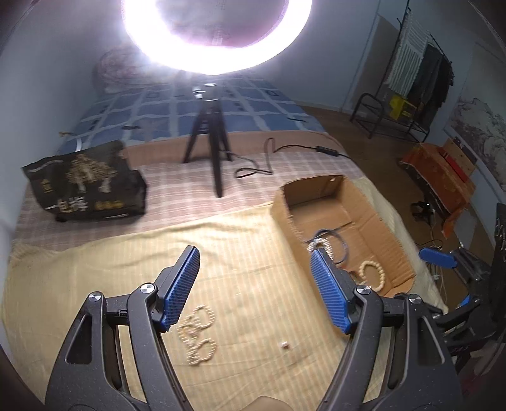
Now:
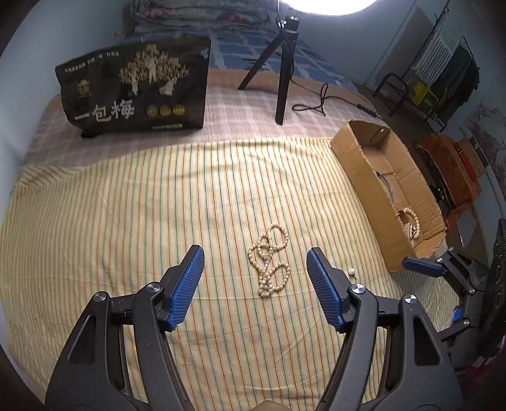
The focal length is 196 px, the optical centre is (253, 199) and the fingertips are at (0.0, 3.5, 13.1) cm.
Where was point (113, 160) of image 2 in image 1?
[77, 248]
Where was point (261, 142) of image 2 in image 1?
[192, 225]
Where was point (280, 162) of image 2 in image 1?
[210, 243]
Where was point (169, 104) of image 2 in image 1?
[109, 200]
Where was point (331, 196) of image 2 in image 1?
[264, 271]
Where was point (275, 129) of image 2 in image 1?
[212, 205]
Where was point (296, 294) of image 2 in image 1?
[222, 364]
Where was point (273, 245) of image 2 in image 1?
[199, 324]
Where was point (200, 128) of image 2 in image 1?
[143, 214]
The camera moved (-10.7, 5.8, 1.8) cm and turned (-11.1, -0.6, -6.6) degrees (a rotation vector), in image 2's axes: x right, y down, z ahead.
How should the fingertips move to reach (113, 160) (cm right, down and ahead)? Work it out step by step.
Same point in image 1: (77, 248)
Lens distortion: too large to triangulate
Estimated depth ≈ 21.5 cm
Right of the camera ≈ -19.2 cm
Down from the camera ≈ -5.3 cm
From the fingertips = (right, down, depth) - fingertips = (-19.2, -5.3, 21.5) - (0.0, 3.5, 13.1) = (-19.2, -8.8, 8.4) cm
If I closed now, would that point be between the fingertips? no
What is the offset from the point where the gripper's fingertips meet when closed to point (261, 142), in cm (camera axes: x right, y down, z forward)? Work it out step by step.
Same point in image 1: (192, 225)
Lens distortion: small
Corrected for the turn = (192, 225) rotated by (11.1, 0.6, 6.6) degrees = (194, 180)
Parallax in x = 194 - 261 = -67 px
Pixels from centre = 194 - 253 = -59 px
Depth = (focal length · move right - pixels from centre · move ahead) / parallax = (196 · (-10.7) - (-59) · 1.8) / (-67) = (-2097.2 - (-106.2)) / (-67) = -1991 / (-67) = 29.7 cm
Right of the camera ≈ 1.3 cm
Down from the camera ≈ -9.0 cm
From the fingertips = (right, down, depth) - fingertips = (1.3, -9.0, 29.7) - (0.0, 3.5, 13.1) = (1.3, -12.5, 16.6) cm
If I closed now, would that point be between the fingertips? no
